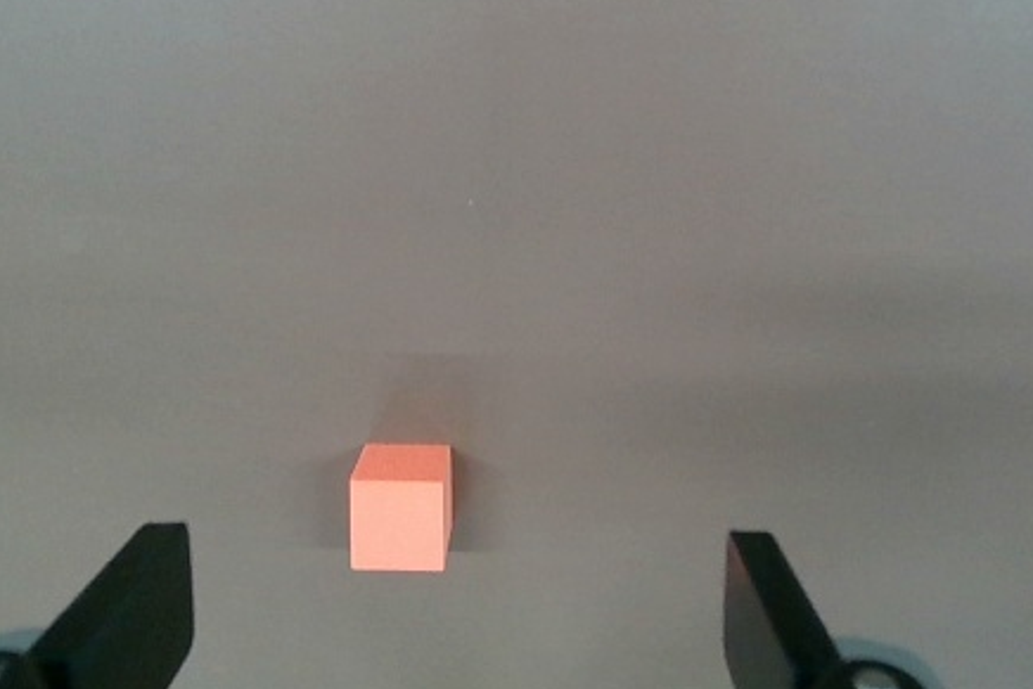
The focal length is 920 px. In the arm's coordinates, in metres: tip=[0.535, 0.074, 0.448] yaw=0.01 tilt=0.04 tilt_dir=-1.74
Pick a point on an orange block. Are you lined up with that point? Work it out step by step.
Orange block: at (403, 481)
Where the gripper would land: (508, 201)
Gap right in the image ~ -0.068 m
Gap up in the image ~ -0.174 m
Image right, in the arm's axes = (cos(yaw), sin(yaw)) = (cos(0.01), sin(0.01)) = (1.000, 0.010)
Image up, in the arm's axes = (-sin(yaw), cos(yaw)) = (-0.010, 1.000)
Move = gap right * image right + gap up * image up = -0.068 * (1.000, 0.010) + (-0.174) * (-0.010, 1.000) = (-0.066, -0.175) m
Target = tip + move = (0.535, 0.074) + (-0.066, -0.175) = (0.469, -0.101) m
Distance to move = sqrt((-0.066)**2 + (-0.175)**2) = 0.187 m
Lined up (within 0.02 m)? 0.187 >= 0.02, so no
